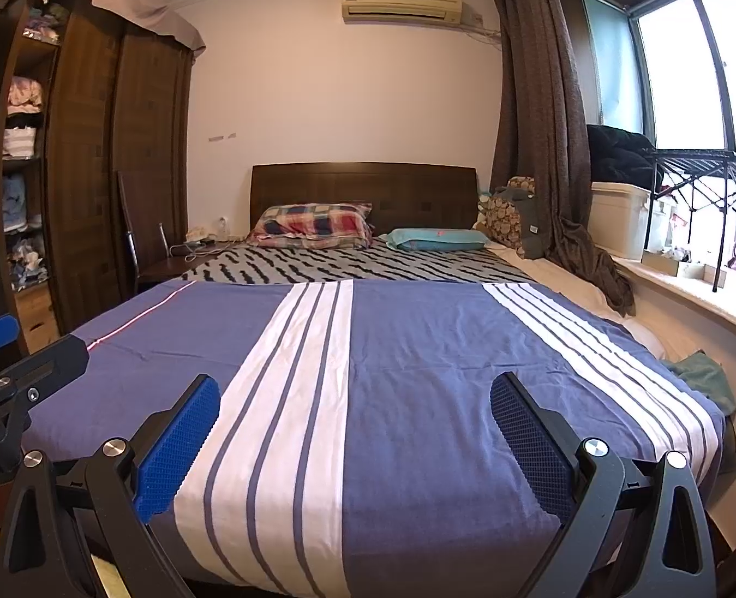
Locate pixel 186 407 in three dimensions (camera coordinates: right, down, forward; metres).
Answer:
(-0.055, 0.034, 0.089)

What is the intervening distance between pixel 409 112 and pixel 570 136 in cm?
110.8

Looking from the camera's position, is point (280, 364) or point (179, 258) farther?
point (179, 258)

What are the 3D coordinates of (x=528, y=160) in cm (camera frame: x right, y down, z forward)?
(97.7, -82.2, 173.9)

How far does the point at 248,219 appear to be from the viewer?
216.2 centimetres

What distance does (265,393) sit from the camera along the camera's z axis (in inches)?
19.91

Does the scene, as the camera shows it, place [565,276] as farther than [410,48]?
No

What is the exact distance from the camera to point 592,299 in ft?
3.422

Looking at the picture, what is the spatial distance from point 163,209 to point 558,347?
2267mm

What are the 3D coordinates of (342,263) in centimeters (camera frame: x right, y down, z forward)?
(-10.9, -15.0, 143.1)

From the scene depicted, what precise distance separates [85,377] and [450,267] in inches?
53.05

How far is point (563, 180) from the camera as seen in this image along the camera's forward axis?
1320 mm

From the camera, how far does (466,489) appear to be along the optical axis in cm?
32.4

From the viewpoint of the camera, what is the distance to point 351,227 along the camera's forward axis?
1743 millimetres

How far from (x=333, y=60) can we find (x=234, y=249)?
1.431 m

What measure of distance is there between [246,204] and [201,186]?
40.2cm

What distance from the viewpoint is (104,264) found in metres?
1.387

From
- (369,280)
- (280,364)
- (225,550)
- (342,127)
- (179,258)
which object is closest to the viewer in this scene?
(225,550)

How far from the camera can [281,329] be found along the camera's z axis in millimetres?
753

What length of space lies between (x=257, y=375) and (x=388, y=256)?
1.110m

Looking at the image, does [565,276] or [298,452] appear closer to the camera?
[298,452]

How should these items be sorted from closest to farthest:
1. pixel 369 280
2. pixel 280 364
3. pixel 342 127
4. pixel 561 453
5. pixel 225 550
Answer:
pixel 561 453 → pixel 225 550 → pixel 280 364 → pixel 369 280 → pixel 342 127

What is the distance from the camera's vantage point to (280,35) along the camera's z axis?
176.8 centimetres
